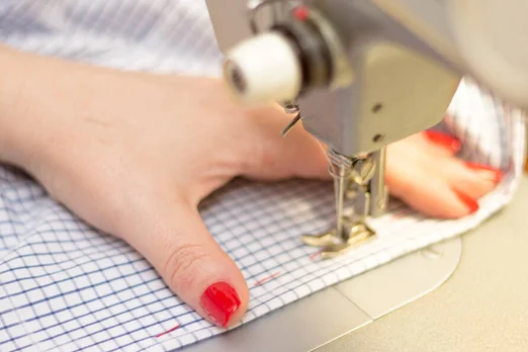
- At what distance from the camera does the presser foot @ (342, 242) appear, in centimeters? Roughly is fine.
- Approximately 48 centimeters.
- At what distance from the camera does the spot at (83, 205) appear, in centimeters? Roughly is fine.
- Approximately 47 centimeters.
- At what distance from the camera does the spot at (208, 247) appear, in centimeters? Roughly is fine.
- Approximately 45 centimeters.
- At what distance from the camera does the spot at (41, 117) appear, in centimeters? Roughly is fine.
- Approximately 49 centimeters.
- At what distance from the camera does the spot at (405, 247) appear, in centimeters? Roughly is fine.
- Approximately 48 centimeters.
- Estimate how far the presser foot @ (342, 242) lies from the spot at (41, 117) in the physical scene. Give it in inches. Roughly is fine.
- Approximately 5 inches.
